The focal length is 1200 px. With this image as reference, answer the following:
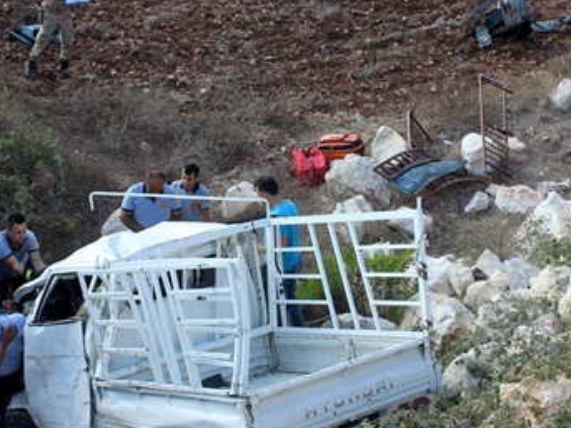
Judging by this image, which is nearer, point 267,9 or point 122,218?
point 122,218

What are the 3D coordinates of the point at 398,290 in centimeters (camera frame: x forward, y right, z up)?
(1042, 98, -66)

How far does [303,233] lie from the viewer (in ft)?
39.1

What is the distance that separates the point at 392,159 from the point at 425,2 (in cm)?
572

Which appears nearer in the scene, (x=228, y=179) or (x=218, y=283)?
(x=218, y=283)

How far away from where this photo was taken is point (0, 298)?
9890mm

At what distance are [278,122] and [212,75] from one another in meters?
1.52

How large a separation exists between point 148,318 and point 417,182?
213 inches

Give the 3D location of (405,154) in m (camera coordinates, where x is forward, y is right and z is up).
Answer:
(12.90, 1.29, 0.65)

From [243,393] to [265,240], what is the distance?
188cm

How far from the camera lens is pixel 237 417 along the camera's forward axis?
6.89m

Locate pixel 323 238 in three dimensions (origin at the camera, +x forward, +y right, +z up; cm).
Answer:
(1220, 39, -25)

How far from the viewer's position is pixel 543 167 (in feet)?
42.9

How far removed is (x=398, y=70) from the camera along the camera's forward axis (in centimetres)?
1577

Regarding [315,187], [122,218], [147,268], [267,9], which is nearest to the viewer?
[147,268]

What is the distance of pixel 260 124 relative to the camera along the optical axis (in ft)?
47.2

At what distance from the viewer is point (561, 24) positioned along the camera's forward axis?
55.5ft

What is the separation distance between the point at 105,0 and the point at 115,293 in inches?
402

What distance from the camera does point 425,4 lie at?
17717 mm

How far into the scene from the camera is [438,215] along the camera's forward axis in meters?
12.3

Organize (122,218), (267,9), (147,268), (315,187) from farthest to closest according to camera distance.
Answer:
(267,9) > (315,187) > (122,218) > (147,268)

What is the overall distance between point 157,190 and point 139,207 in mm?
332
